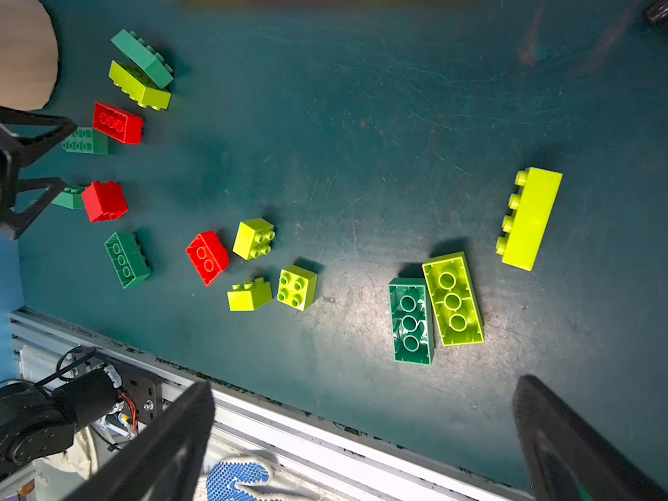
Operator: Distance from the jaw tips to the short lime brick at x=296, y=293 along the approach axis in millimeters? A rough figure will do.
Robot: around 181 millimetres
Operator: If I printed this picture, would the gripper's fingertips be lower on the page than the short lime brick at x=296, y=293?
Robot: yes
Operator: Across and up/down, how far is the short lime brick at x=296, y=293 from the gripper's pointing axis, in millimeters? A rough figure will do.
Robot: left 51 millimetres, down 110 millimetres
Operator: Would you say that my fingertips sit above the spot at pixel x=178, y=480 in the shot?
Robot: yes
